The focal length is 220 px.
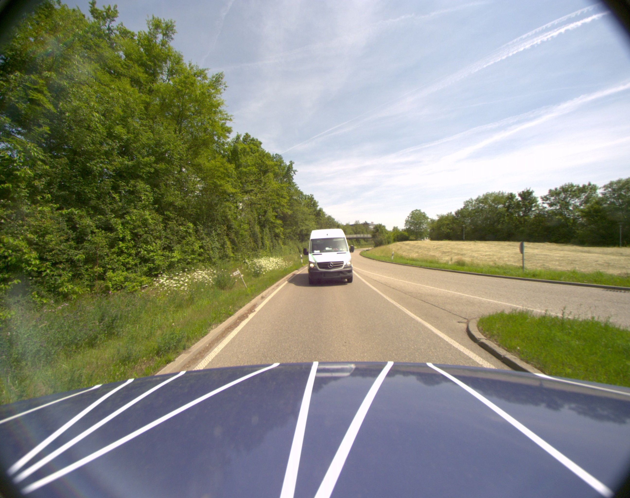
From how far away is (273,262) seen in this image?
18919mm

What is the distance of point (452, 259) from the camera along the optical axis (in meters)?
17.9

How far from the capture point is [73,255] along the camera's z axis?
6.64 meters

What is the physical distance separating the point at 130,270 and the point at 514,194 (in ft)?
215

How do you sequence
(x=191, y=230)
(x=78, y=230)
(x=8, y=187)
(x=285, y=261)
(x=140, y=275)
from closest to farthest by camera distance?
(x=8, y=187) < (x=78, y=230) < (x=140, y=275) < (x=191, y=230) < (x=285, y=261)

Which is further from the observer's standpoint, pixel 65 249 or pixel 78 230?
pixel 78 230

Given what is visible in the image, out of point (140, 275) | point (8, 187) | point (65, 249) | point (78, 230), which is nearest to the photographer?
point (8, 187)

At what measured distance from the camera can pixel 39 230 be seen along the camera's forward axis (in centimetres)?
578

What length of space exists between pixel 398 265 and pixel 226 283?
1430cm

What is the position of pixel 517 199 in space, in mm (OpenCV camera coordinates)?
(43734, -11280, 48157)

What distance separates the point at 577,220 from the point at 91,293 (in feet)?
206

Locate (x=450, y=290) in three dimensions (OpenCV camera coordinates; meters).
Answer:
(4.99, 1.44, 8.21)

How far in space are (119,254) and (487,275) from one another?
15997 millimetres

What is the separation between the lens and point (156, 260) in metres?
9.00

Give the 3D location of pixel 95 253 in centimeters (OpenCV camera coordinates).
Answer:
(-691, 7, 694)

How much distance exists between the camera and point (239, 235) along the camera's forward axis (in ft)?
56.1

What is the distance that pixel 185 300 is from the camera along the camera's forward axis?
6.94 m

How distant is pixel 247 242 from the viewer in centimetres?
1799

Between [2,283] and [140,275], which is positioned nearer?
[2,283]

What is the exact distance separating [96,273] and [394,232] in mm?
78956

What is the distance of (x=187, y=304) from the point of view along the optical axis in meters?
6.91

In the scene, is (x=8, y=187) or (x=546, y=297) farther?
(x=546, y=297)

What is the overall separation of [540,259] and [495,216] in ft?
141
